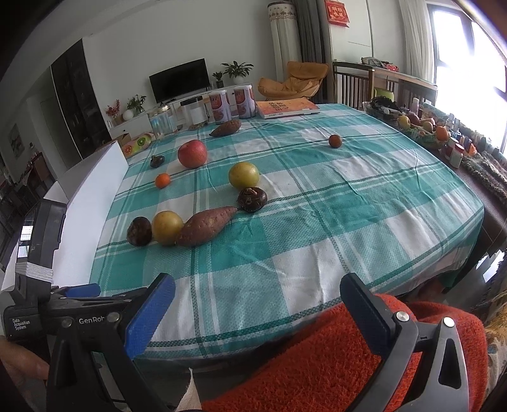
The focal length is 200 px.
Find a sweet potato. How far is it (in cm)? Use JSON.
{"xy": [205, 225], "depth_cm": 23.9}
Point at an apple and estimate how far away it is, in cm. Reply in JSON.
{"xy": [192, 153], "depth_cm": 37.9}
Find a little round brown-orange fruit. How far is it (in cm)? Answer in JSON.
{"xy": [162, 179], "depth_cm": 36.4}
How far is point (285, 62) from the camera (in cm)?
209.2
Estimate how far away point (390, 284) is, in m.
0.18
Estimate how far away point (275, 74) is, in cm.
241.9
